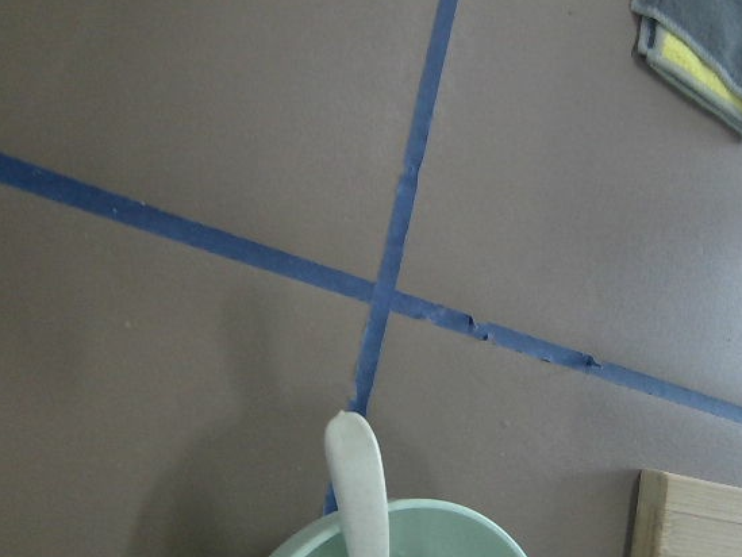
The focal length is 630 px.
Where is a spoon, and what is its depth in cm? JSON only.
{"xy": [353, 458], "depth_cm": 22.8}
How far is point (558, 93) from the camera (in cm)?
34.2
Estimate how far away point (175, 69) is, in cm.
24.7
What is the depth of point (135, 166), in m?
0.238
